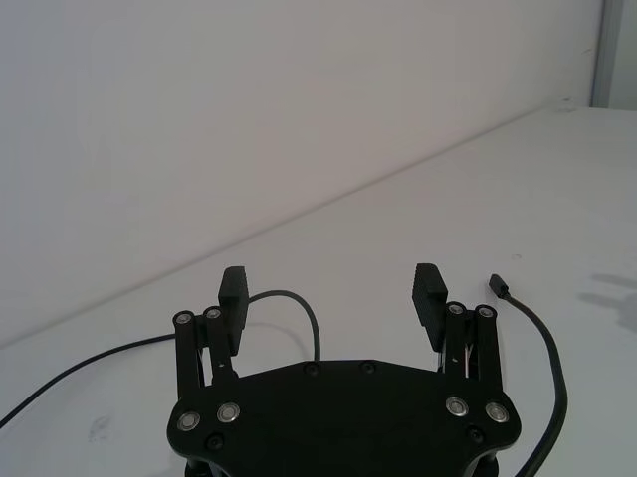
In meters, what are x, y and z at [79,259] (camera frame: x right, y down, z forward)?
(-0.268, 0.022, 0.437)

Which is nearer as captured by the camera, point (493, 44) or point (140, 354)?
point (140, 354)

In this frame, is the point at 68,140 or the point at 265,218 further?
the point at 265,218

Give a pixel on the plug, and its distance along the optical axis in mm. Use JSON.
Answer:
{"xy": [498, 284], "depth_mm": 343}

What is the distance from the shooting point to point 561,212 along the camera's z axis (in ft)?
1.419

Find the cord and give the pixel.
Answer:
[557, 366]

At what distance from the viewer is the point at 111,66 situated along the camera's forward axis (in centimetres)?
38.7

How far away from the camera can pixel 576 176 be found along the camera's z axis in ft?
1.610

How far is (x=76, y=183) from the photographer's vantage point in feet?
1.334

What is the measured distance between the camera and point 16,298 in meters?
0.414

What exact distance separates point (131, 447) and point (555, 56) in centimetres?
86.5

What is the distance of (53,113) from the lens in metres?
0.373

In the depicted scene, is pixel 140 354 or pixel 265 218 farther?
pixel 265 218

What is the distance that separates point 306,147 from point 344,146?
71 mm

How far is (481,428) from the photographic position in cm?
9.6

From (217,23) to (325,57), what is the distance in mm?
154

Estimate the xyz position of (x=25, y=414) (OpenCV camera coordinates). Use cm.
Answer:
(-26.5, 15.9, 35.2)

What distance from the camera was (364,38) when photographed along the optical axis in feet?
1.792

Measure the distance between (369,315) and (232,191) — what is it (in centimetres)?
25.4
